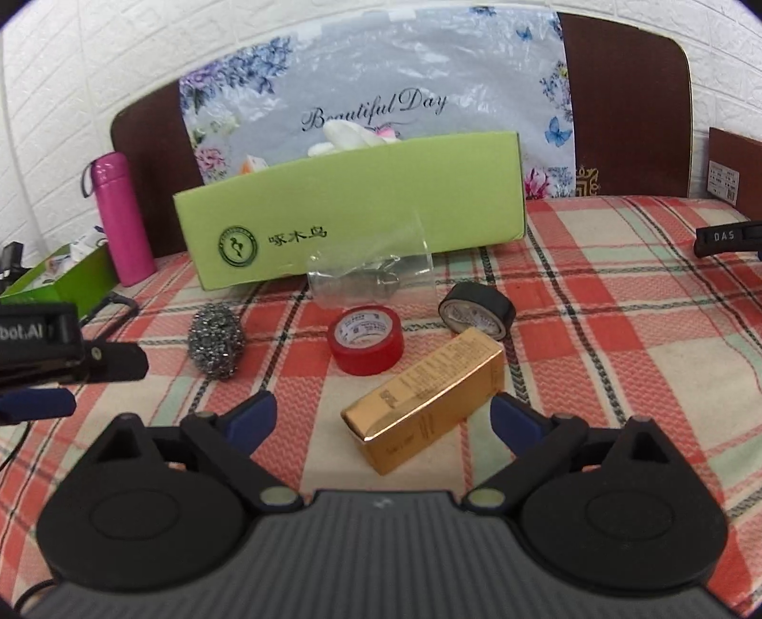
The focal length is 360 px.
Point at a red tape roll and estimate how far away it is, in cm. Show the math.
Pixel: (367, 341)
Edge pixels: (330, 349), (402, 332)
Span in pixels = sqrt((402 - 330)^2 + (349 - 332)^2) = 74 px
Physical span ≈ 4.4 cm
Distance = focal length * physical span / span in pixels = 360 * 4.4 / 74 = 21.4 cm
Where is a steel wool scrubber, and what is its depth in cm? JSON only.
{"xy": [215, 341], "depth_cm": 21.3}
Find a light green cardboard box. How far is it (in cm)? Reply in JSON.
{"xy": [353, 229], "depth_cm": 26.2}
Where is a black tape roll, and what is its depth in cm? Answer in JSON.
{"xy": [476, 312], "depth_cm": 20.8}
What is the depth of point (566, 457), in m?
0.068
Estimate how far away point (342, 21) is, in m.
0.310
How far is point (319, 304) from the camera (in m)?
0.276
